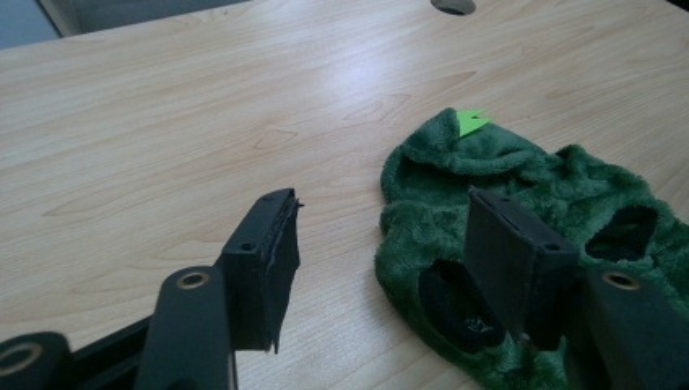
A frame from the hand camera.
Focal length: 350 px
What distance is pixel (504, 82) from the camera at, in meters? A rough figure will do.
0.30 meters.
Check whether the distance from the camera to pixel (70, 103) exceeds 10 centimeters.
Yes.
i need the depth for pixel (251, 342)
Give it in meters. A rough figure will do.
0.07 meters.
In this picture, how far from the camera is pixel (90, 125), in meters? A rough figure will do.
0.24 meters.
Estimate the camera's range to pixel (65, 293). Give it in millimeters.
174 millimeters.
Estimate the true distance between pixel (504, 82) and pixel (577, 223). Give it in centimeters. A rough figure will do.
16 centimeters.
